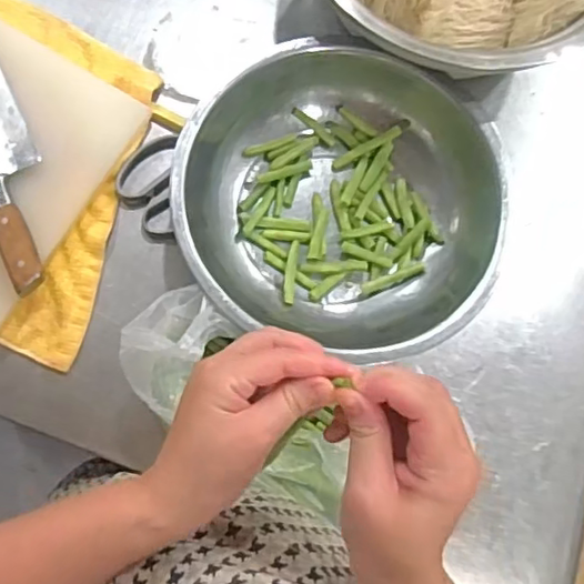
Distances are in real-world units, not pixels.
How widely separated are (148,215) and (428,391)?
37.4 centimetres

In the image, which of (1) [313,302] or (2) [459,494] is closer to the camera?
(2) [459,494]

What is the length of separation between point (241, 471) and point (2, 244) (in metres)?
0.350

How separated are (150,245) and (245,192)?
0.356 ft

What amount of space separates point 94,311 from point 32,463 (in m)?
0.881

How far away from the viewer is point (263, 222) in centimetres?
64.5

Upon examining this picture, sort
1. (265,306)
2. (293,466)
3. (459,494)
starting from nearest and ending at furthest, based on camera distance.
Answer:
(459,494) < (293,466) < (265,306)

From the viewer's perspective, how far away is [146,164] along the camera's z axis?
64.4 cm

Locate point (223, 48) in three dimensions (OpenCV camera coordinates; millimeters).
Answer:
(-73, -262, 681)

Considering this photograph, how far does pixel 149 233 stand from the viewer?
0.631 m

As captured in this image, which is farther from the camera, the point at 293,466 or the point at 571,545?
the point at 571,545

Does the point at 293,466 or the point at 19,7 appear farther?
the point at 19,7

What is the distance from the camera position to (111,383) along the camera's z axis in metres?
0.616

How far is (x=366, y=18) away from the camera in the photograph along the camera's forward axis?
0.572 m

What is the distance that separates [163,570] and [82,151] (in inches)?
15.71

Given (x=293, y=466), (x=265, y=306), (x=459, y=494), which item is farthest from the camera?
(x=265, y=306)

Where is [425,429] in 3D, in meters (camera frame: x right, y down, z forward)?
(0.062, 0.064, 0.335)

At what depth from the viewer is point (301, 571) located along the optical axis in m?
0.393

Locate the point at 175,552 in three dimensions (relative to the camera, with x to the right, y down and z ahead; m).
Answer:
(-0.067, 0.147, 0.384)

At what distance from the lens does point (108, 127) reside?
0.621 metres

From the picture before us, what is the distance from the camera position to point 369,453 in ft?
1.137

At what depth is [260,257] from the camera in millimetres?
641

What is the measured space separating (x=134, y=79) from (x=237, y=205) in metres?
0.169
